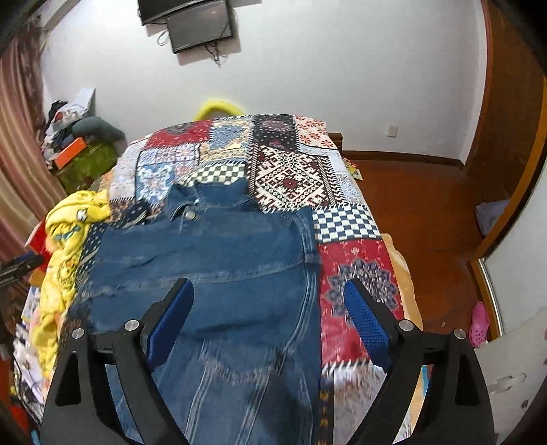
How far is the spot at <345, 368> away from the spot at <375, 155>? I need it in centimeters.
155.6 cm.

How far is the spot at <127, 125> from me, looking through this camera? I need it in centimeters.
123.7 cm.

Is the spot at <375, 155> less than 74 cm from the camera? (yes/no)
No.

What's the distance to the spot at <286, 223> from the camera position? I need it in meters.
0.347 m.

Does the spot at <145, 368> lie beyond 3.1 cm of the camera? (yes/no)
Yes.

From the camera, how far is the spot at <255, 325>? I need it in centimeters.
25.7 cm.

